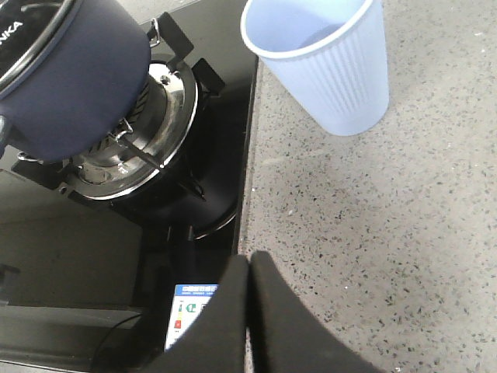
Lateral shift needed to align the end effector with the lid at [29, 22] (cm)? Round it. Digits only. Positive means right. -15
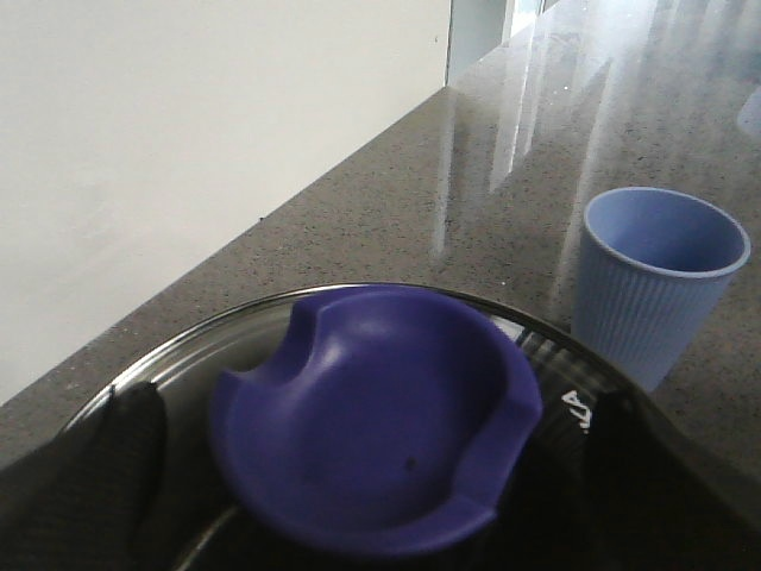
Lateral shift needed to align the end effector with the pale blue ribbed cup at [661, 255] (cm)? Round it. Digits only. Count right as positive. 17
